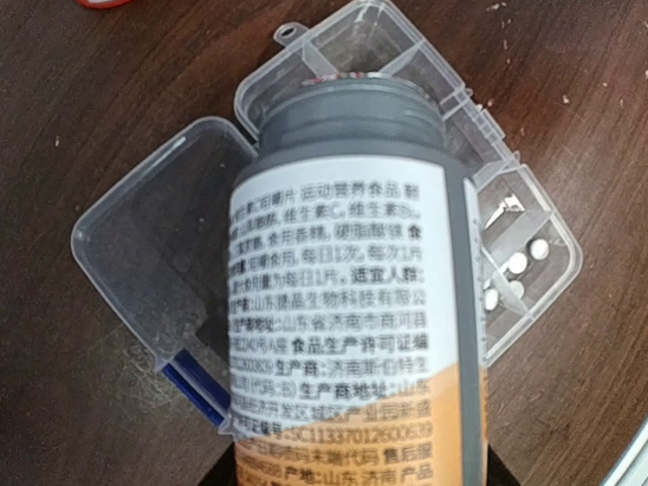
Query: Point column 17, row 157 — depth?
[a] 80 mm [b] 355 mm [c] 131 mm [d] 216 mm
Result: [c] 131 mm
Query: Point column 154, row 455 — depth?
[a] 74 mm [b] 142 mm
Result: [b] 142 mm
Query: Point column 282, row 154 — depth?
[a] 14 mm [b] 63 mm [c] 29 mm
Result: [b] 63 mm
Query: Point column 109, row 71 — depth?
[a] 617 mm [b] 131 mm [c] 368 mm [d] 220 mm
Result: [b] 131 mm
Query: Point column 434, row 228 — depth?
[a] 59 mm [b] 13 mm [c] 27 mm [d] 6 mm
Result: [a] 59 mm
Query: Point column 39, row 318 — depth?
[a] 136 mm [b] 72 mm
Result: [a] 136 mm
